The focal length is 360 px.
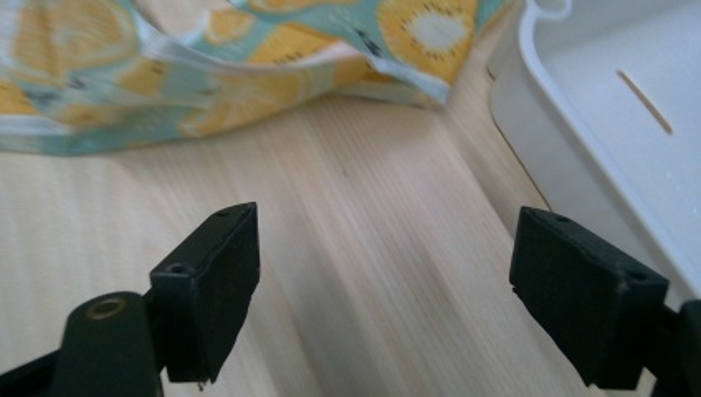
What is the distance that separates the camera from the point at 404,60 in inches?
5.76

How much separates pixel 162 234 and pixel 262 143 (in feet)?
0.162

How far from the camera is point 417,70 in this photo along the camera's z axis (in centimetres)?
14.8

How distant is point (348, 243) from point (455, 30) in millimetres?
103

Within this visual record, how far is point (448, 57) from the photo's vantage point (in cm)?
15.3

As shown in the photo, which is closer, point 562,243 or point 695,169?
point 562,243

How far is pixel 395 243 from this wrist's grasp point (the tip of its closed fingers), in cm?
2.4

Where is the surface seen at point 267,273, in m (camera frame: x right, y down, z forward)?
(-0.029, 0.026, 0.126)

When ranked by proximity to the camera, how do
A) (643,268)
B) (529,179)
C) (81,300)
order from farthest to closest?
(529,179) > (81,300) > (643,268)

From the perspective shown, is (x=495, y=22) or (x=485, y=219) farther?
(x=495, y=22)

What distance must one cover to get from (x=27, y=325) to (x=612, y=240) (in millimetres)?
193

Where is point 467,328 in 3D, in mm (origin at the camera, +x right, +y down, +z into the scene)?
(41, 45, 124)

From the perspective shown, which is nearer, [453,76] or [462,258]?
[462,258]

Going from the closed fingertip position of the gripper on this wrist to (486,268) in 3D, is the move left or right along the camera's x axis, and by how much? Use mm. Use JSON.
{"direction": "right", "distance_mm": 41}

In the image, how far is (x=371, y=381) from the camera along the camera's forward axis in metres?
0.117

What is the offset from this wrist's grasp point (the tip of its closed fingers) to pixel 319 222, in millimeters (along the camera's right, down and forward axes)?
(-20, 2, 21)

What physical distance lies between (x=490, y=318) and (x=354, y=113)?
0.093 meters

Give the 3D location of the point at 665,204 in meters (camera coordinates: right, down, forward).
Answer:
(0.127, 0.002, 0.144)

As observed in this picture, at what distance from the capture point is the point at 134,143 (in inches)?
5.38

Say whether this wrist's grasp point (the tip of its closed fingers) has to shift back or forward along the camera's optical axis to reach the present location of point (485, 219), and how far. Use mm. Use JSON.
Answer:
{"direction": "forward", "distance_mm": 25}

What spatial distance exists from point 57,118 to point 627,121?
227 millimetres

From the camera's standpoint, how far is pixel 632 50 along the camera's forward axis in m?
0.167

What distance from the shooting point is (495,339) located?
0.405 ft

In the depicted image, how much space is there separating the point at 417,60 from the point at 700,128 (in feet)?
0.421

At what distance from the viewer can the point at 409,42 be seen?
0.148m

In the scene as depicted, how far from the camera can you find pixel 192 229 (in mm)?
129

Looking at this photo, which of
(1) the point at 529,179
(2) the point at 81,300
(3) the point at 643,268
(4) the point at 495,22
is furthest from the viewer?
(4) the point at 495,22
